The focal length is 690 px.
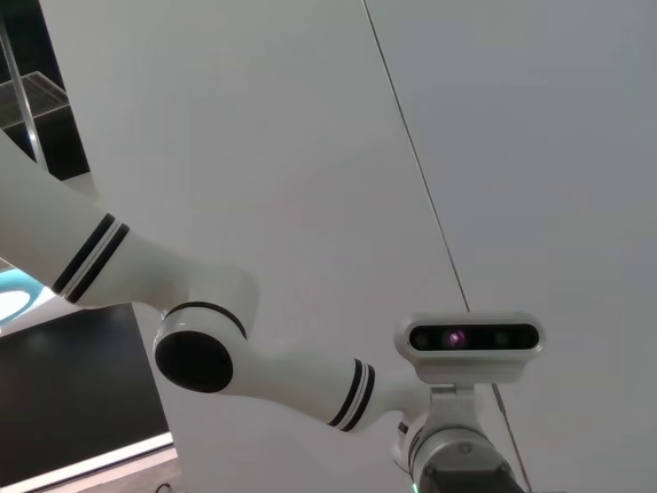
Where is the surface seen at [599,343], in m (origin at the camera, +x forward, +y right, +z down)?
(0.793, 0.308, 0.110)

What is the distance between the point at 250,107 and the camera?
2.792 feet

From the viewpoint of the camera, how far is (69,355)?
10.471 ft

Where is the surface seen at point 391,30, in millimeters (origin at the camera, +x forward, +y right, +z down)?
(845, 76, -262)

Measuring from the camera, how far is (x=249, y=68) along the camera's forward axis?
0.86m

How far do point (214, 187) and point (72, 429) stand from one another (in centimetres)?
268.4

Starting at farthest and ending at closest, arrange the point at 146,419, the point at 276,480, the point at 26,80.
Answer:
the point at 26,80, the point at 146,419, the point at 276,480

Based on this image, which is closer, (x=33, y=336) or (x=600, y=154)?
(x=600, y=154)

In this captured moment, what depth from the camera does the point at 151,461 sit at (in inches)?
122.71

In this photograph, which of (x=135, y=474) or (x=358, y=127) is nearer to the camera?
(x=358, y=127)

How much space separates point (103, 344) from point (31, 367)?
34.1 cm

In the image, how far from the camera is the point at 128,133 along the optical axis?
0.86m

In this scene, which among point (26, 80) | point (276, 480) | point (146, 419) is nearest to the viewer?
point (276, 480)

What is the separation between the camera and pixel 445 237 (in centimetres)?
81.8

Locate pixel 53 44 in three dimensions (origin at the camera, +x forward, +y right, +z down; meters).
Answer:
(0.873, -0.341, -0.251)

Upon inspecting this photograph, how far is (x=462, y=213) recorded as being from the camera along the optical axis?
0.82m

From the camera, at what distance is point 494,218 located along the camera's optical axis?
2.671 feet

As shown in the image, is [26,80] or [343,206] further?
[26,80]

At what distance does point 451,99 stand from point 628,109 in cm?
20.4

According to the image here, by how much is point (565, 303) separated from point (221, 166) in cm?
43.6

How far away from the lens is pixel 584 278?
79.9 cm

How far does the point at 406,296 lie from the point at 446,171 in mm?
156

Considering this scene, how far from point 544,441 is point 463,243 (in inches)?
9.51
